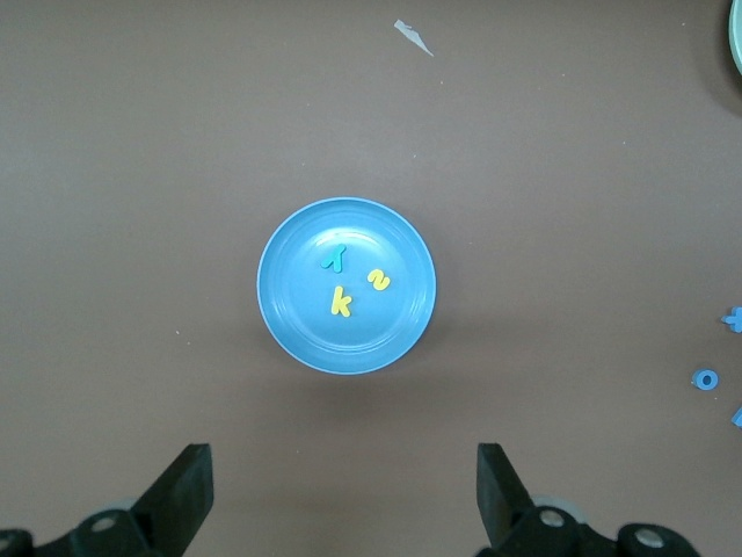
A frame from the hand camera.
> by how far is the blue plate at x=346, y=273 above or below the gripper axis in the wrist cam image
Measure in metres. Return JSON. Positive means down.
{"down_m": -0.043}
> What advance is still needed to bring the fingertips level with the blue plate at x=346, y=273 in metres? Return JSON.
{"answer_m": 0.354}
> Operator question: is the blue plate at x=346, y=273 to the gripper's left in this view? Return JSON.
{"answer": true}
